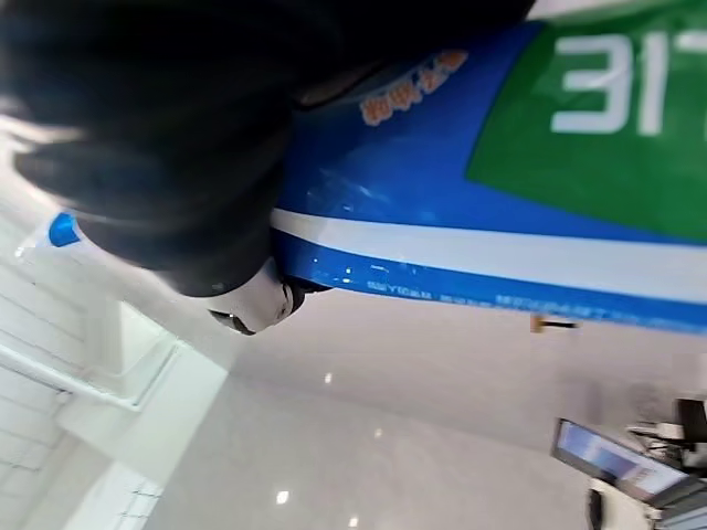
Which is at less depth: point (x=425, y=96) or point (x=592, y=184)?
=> point (x=592, y=184)
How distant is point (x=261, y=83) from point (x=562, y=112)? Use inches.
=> 2.0 inches
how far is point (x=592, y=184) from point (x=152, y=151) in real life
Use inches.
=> 2.9 inches
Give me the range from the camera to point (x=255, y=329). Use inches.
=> 4.9 inches
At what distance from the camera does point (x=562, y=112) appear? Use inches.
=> 2.2 inches
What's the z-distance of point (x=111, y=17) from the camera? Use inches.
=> 1.7 inches
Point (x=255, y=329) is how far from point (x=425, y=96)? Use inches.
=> 3.6 inches
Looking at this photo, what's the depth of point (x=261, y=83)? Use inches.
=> 2.4 inches
